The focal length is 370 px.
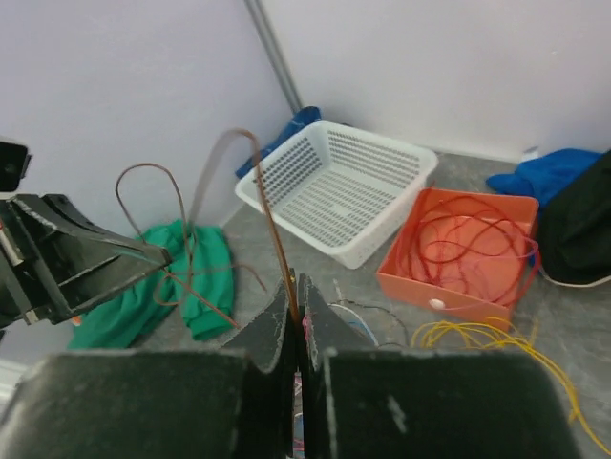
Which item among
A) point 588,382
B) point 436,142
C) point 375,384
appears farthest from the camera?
point 436,142

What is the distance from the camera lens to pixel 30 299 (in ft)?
0.893

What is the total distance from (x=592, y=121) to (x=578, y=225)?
8.01 inches

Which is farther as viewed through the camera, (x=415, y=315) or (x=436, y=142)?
(x=436, y=142)

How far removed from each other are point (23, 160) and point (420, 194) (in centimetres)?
53.7

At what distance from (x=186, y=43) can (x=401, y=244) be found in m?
0.611

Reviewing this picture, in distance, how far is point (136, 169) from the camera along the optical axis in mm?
793

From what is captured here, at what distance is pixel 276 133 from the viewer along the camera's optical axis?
102.6 cm

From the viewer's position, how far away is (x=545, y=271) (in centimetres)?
51.1

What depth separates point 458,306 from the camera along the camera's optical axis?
505 millimetres

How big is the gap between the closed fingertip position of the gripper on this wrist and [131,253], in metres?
0.194

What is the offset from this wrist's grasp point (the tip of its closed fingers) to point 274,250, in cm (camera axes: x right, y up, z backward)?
(-5.9, -2.0, -62.4)

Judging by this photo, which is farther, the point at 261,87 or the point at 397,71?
the point at 261,87

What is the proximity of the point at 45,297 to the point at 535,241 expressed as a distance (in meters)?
0.604

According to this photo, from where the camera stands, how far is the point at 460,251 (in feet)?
1.979

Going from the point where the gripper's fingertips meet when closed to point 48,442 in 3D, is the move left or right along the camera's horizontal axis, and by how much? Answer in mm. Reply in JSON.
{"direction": "left", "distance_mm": 18}

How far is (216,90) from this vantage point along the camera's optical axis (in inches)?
34.05

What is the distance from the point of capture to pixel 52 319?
0.281 m

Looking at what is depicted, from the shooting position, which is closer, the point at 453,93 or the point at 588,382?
the point at 588,382

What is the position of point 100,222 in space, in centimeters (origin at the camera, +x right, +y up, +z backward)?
(-42.4, 1.7, -77.3)

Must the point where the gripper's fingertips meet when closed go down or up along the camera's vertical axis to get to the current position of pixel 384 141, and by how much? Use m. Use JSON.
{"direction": "up", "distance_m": 0.191}

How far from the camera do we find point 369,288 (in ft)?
2.052

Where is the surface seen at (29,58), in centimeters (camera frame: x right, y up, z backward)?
(-45.9, 28.6, -61.7)

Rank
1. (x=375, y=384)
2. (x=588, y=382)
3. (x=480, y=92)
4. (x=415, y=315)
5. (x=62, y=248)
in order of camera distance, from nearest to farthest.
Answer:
1. (x=375, y=384)
2. (x=62, y=248)
3. (x=588, y=382)
4. (x=415, y=315)
5. (x=480, y=92)

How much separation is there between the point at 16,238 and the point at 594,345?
61.1cm

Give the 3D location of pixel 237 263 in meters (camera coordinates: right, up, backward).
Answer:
(-0.140, -0.069, -0.787)

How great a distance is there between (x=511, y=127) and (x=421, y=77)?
0.193 metres
